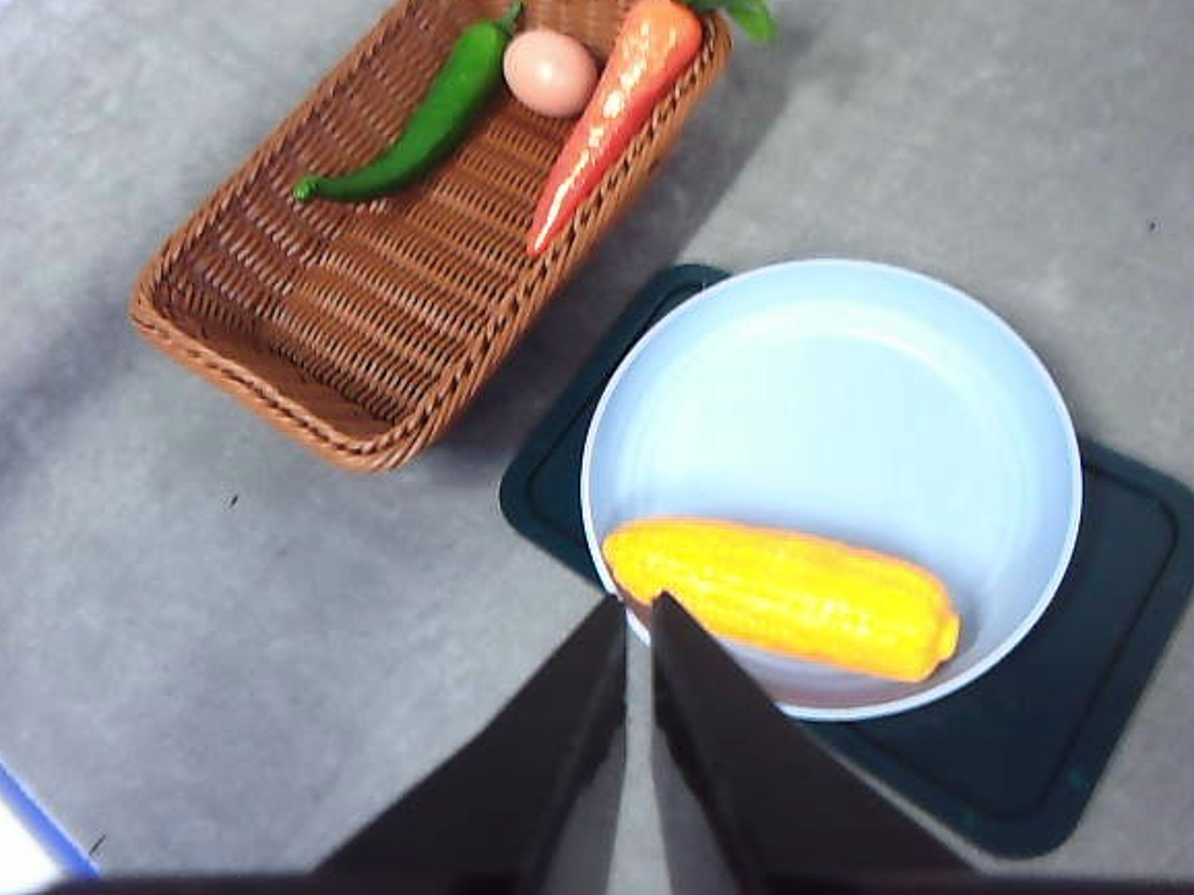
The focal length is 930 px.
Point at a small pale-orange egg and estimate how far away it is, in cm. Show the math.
Position in the image: (552, 73)
Edge pixels: (529, 107), (567, 36)
Size in pixels = √((567 - 529)² + (107 - 36)²) = 81 px
Physical size ≈ 4.2 cm
Depth = focal length · physical size / size in pixels = 930 · 4.2 / 81 = 48.2 cm
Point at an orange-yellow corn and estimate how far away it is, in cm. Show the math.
Position in the image: (783, 596)
Edge pixels: (604, 548), (958, 634)
Size in pixels = √((958 - 604)² + (634 - 548)²) = 364 px
Physical size ≈ 13.7 cm
Depth = focal length · physical size / size in pixels = 930 · 13.7 / 364 = 35.0 cm
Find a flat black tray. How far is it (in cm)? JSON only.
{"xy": [1114, 588], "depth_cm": 36.2}
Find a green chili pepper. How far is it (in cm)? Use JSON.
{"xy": [422, 110], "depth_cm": 52.0}
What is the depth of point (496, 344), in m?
0.404
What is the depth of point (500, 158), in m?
0.524
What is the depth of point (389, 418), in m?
0.456
